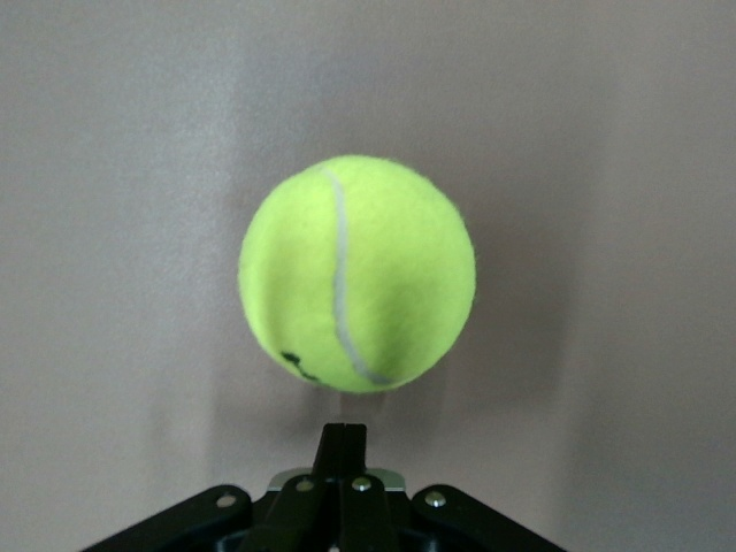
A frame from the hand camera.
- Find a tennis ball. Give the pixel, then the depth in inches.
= (355, 274), 4.3 inches
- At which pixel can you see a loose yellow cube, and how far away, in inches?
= Can't see any loose yellow cube
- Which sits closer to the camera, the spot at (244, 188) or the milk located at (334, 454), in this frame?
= Milk not visible
